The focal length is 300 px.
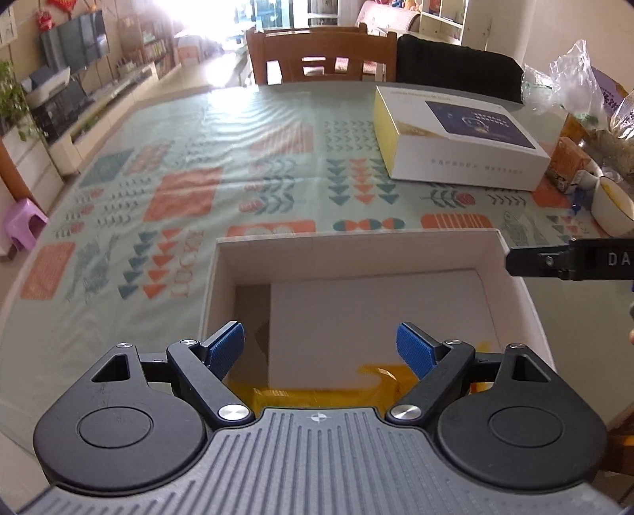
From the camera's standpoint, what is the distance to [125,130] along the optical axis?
51.9cm

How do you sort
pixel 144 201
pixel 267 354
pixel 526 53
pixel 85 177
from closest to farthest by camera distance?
pixel 267 354 → pixel 144 201 → pixel 85 177 → pixel 526 53

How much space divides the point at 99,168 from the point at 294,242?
0.476 metres

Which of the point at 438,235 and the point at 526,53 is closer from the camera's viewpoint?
the point at 438,235

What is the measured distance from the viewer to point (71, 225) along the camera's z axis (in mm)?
337

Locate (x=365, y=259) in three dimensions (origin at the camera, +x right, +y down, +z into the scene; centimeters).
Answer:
(3.9, 0.4, 25.6)

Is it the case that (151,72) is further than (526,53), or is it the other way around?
(151,72)

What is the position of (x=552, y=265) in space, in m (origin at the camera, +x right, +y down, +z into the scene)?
(0.117, 0.006, 0.115)

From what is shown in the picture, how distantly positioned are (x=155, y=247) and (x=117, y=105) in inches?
114.69

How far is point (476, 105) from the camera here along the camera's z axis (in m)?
0.408

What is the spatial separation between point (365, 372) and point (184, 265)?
0.214m

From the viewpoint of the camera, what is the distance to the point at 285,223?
0.331 meters

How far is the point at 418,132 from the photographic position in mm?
327

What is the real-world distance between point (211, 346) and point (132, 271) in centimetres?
25.5

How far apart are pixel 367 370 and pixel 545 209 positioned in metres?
0.371

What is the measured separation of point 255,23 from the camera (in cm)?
315.0

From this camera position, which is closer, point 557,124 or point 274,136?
point 274,136

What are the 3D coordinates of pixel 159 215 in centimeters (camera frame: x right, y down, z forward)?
(-21.3, -5.2, 34.3)

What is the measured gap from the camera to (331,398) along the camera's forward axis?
0.181 m

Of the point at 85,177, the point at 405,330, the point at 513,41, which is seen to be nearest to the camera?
the point at 405,330

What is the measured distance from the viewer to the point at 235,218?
336 mm

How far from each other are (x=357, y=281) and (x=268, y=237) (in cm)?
9.5

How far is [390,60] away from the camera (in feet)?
2.212
